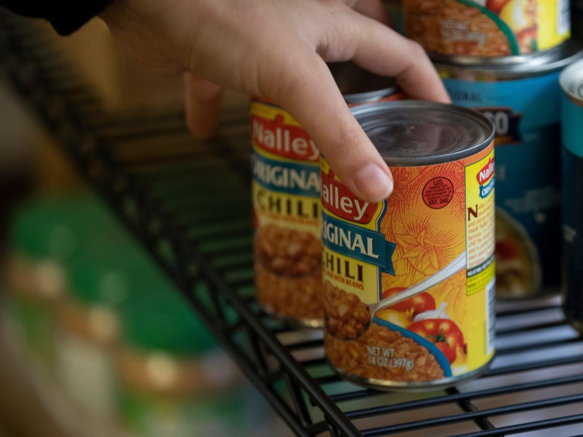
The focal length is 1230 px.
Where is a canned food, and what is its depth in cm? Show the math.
Location: (414, 252)
Endpoints: (397, 387), (430, 103)
Size in the image = √((430 − 397)² + (387 − 103)²) = 286 px
Actual size ≈ 12.5 cm
Distance = focal length × actual size ÷ size in the image = 1230 × 12.5 ÷ 286 = 53.8 cm
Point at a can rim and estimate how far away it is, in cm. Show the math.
Location: (439, 108)
Endpoints: (351, 111), (491, 141)
Size in the image = √((491 − 351)² + (141 − 111)²) = 143 px
Actual size ≈ 6.5 cm
Distance = focal length × actual size ÷ size in the image = 1230 × 6.5 ÷ 143 = 55.9 cm
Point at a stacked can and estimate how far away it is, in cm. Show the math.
Location: (295, 200)
Endpoints: (274, 314), (330, 65)
Size in the image = √((330 − 274)² + (314 − 65)²) = 255 px
Actual size ≈ 12.6 cm
Distance = focal length × actual size ÷ size in the image = 1230 × 12.6 ÷ 255 = 60.8 cm
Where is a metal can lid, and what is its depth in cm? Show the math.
Location: (424, 132)
Endpoints: (361, 126), (493, 137)
Size in the image = √((493 − 361)² + (137 − 126)²) = 132 px
Actual size ≈ 6.0 cm
Distance = focal length × actual size ÷ size in the image = 1230 × 6.0 ÷ 132 = 55.9 cm
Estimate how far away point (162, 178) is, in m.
0.871
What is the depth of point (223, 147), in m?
0.861
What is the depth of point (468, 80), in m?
0.595
